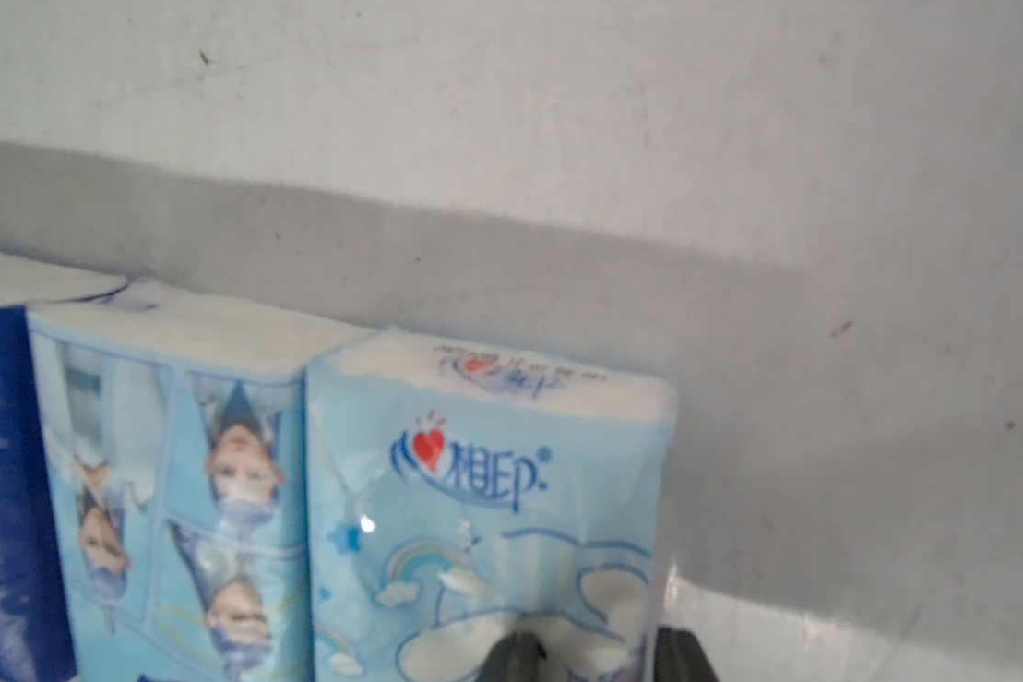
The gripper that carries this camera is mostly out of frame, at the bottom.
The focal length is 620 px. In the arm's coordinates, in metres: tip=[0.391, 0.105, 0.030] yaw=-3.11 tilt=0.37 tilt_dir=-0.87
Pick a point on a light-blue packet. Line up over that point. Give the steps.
Light-blue packet: pixel (481, 458)
Spot straight below the gripper: (596, 667)
Error right in the picture ≈ -0.014 m
Error up in the picture ≈ 0.034 m
Picture right, in the arm's axes = (cos(yaw), sin(yaw)) = (cos(-3.11), sin(-3.11)) = (-1.000, -0.032)
Picture up, in the arm's axes = (-sin(yaw), cos(yaw)) = (0.032, -1.000)
Move = error right × picture right + error up × picture up = -0.014 × (-1.000, -0.032) + 0.034 × (0.032, -1.000) = (0.015, -0.034) m
New position = tip + move = (0.391, 0.105) + (0.015, -0.034) = (0.406, 0.071) m
Distance to move = √(0.015² + (-0.034)²) = 0.037 m
Lined up to begin with (within 0.02 m)? 0.037 ≥ 0.02, so no
